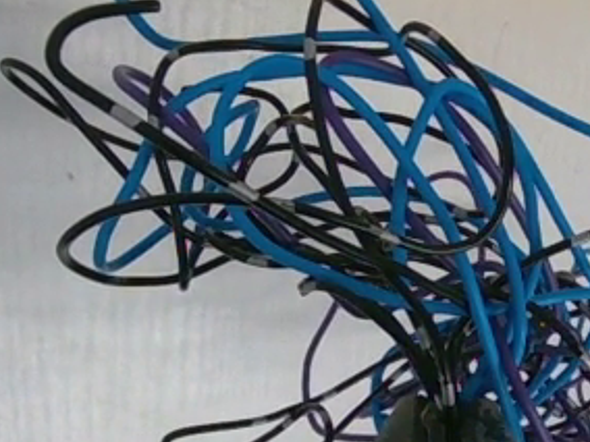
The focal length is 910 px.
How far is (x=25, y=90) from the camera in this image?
214 millimetres

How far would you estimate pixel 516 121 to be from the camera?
27.5 centimetres

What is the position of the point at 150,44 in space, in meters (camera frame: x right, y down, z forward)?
(-0.032, -0.041, 0.225)

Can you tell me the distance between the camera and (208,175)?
14.7 cm

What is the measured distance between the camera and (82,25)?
21.8 centimetres

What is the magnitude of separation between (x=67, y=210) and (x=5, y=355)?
0.04 meters

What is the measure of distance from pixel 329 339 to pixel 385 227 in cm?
12.5

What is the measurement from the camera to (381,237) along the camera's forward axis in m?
0.14

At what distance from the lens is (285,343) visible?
10.15 inches

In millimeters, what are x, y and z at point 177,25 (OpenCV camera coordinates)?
(-26, -45, 226)

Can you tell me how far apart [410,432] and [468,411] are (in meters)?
0.01

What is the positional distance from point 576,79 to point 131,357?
0.16 metres

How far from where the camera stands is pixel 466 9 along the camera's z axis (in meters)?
0.26

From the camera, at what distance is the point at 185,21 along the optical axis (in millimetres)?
227

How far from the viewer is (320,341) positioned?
263 millimetres

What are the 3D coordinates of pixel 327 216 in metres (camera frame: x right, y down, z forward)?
(0.005, -0.001, 0.141)
